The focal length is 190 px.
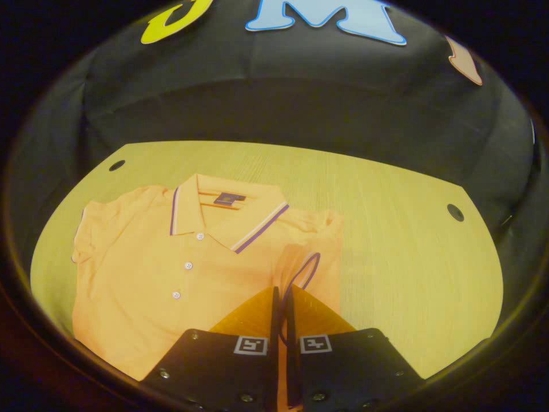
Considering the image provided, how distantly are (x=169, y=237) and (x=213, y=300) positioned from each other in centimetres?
10.5

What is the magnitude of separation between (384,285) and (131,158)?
607 mm

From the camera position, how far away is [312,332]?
7.5 cm

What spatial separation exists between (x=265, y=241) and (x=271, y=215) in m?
0.04

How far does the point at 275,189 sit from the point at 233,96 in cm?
28.9

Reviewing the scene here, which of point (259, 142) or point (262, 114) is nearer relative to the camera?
point (262, 114)

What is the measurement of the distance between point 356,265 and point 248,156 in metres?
0.29

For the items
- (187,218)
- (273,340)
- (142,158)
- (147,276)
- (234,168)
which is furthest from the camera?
(142,158)

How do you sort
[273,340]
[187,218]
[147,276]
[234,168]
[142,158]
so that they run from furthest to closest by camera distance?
[142,158] → [234,168] → [187,218] → [147,276] → [273,340]

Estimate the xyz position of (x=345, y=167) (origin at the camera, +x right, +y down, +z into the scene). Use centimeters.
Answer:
(13.7, -8.5, 33.3)

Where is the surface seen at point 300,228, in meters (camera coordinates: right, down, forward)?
(0.032, 0.032, 0.222)

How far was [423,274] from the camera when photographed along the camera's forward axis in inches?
6.52

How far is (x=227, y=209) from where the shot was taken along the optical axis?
23.7 centimetres

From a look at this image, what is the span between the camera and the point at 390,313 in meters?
0.14

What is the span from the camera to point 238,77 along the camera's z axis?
308 millimetres

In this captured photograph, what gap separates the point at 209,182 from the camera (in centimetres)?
27.0

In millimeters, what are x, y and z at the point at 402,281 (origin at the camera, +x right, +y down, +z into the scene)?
(155, 104, 164)

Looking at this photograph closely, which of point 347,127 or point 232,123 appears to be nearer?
point 347,127

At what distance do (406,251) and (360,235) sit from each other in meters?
0.07

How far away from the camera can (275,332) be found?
0.08 meters

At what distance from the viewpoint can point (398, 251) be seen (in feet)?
0.64

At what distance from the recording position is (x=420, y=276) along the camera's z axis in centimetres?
16.5

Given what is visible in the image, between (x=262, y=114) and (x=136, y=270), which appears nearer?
(x=136, y=270)
